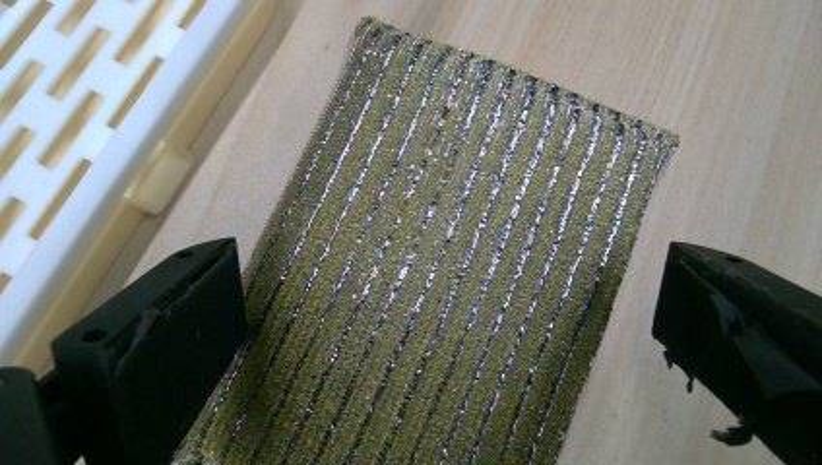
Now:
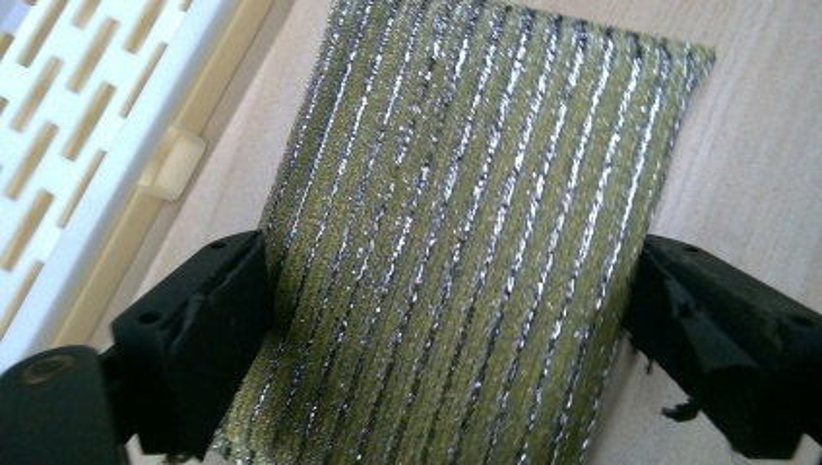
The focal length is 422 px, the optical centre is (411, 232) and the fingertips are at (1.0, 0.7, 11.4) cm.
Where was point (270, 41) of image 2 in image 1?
[264, 64]
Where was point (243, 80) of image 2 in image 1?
[234, 99]
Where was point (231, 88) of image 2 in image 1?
[222, 106]
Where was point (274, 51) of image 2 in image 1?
[266, 74]
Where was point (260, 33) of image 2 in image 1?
[254, 56]
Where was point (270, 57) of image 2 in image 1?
[262, 79]
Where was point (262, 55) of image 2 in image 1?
[255, 76]
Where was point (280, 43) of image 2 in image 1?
[272, 67]
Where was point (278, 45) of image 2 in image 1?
[270, 69]
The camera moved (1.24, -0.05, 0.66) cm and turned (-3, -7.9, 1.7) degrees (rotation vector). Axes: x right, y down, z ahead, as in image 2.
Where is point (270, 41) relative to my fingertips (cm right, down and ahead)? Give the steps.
Match in image 1: (264, 64)
Lens distortion: small
Corrected for the turn = (264, 64) rotated by (3, 7.9, -1.7) degrees = (319, 48)
Disparity in x = 319 − 270 = 49 px
Pixels from centre = 319 − 411 = -92 px
Depth = (focal length × move right − pixels from centre × move ahead) / disparity = (422 × 1.24 − (-92) × 0.66) / 49 = (523.28 − (-60.72)) / 49 = 584 / 49 = 11.9 cm
Right of the camera = (x − centre x) × depth / focal length = (270 − 411) × 11.9 / 422 = -4.0 cm
Down from the camera = (y − centre y) × depth / focal length = (41 − 232) × 11.9 / 422 = -5.4 cm
Offset = (right, down, depth) − fingertips = (-4.0, -5.4, 11.9) − (1.0, 0.7, 11.4) = (-5.0, -6.1, 0.5) cm
Between the fingers? no
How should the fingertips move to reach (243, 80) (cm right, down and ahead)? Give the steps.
Match in image 1: (234, 99)
Lens distortion: small
Corrected for the turn = (234, 99) rotated by (3, 7.9, -1.7) degrees = (293, 86)
Disparity in x = 293 − 243 = 50 px
Pixels from centre = 293 − 411 = -118 px
Depth = (focal length × move right − pixels from centre × move ahead) / disparity = (422 × 1.24 − (-118) × 0.66) / 50 = (523.28 − (-77.88)) / 50 = 601.16 / 50 = 12.0 cm
Right of the camera = (x − centre x) × depth / focal length = (243 − 411) × 12.0 / 422 = -4.8 cm
Down from the camera = (y − centre y) × depth / focal length = (80 − 232) × 12.0 / 422 = -4.3 cm
Offset = (right, down, depth) − fingertips = (-4.8, -4.3, 12.0) − (1.0, 0.7, 11.4) = (-5.8, -5.0, 0.6) cm
Between the fingers? no
